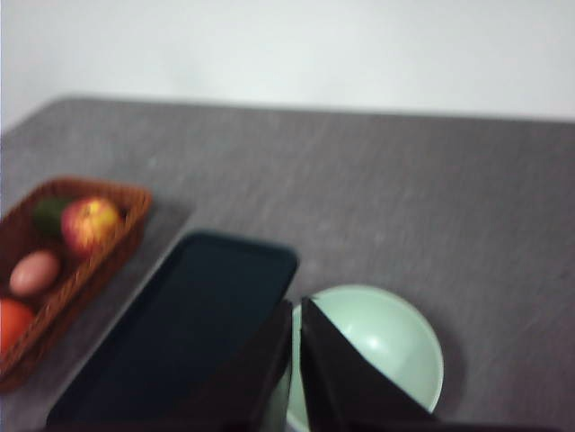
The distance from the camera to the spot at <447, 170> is 54 centimetres.
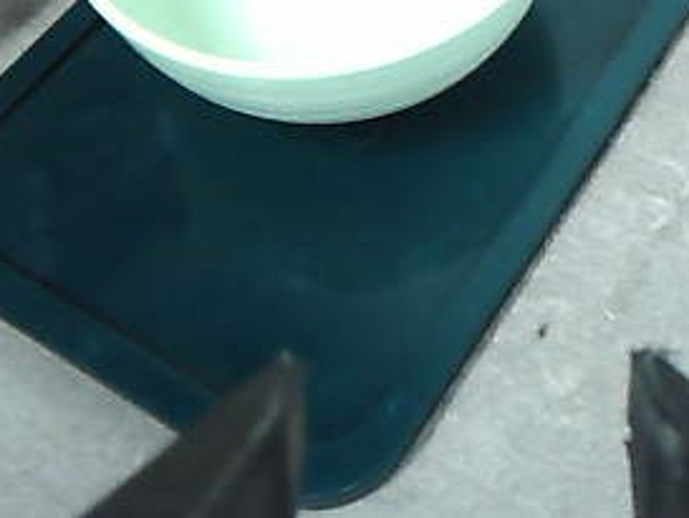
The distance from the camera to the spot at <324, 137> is 32 centimetres.
